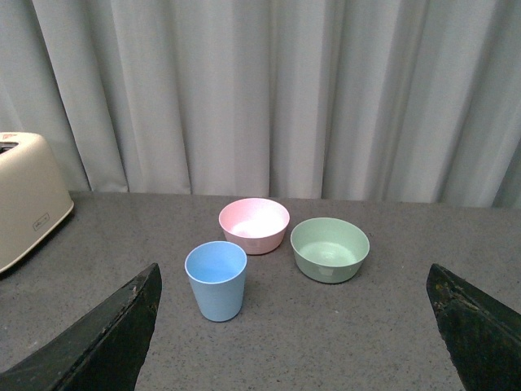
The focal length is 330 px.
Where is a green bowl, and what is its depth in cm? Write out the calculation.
Position in the image: (330, 246)
Endpoints: (294, 250), (368, 250)
Size in pixels = 368 - 294 = 74 px
Real size: about 11.5 cm
Depth = focal length * real size / size in pixels = 330 * 11.5 / 74 = 51.3 cm
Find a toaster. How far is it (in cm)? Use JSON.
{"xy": [35, 199], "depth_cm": 54.0}
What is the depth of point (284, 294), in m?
0.465
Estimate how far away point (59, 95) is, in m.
0.622
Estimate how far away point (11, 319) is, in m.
0.431
